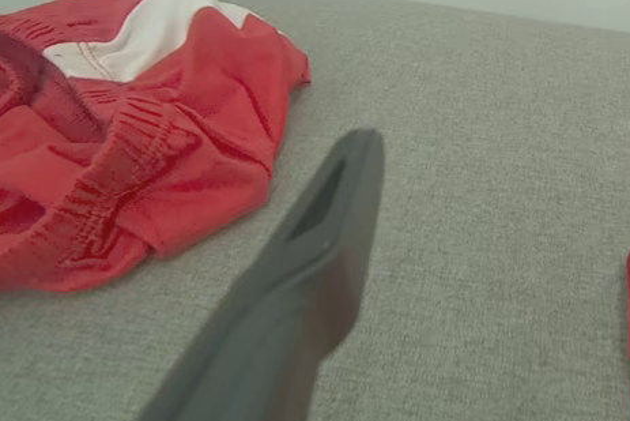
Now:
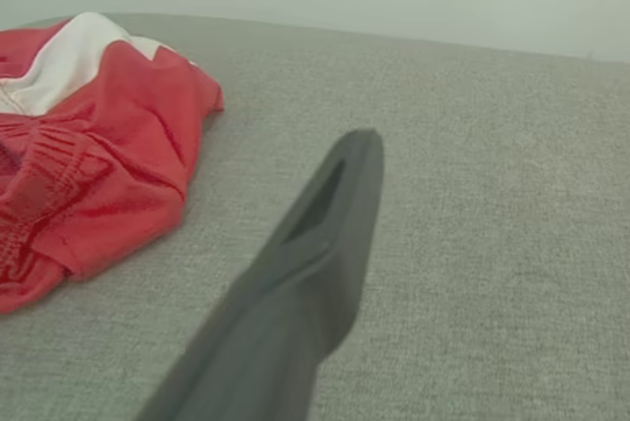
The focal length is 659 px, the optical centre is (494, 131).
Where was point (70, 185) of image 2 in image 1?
[155, 159]
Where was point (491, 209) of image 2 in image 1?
[593, 203]
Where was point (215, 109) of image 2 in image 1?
[303, 81]
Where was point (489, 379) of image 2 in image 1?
[594, 397]
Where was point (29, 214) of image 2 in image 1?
[113, 188]
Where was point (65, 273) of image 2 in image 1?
[149, 250]
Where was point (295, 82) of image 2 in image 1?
[383, 55]
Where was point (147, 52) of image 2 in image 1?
[236, 20]
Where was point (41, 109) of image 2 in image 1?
[129, 75]
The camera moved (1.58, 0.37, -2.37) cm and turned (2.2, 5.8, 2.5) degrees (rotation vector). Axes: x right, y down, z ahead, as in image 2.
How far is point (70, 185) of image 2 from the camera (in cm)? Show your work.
Match in image 1: (155, 159)
Lens distortion: too large to triangulate
Estimated depth ≈ 23.0 cm
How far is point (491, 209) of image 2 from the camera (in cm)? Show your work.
Match in image 1: (593, 203)
Lens distortion: small
With the camera's turn undone = (593, 203) rotated by (-2.2, -5.8, -2.5) degrees = (529, 225)
Shift in x = 529 − 491 = 38 px
Pixels from centre = 529 − 494 = 35 px
Depth = (focal length × move right − pixels from centre × move ahead) ÷ shift = (659 × 1.58 − 35 × (-2.37)) ÷ 38 = (1041.22 − (-82.95)) ÷ 38 = 1124.17 ÷ 38 = 29.6 cm
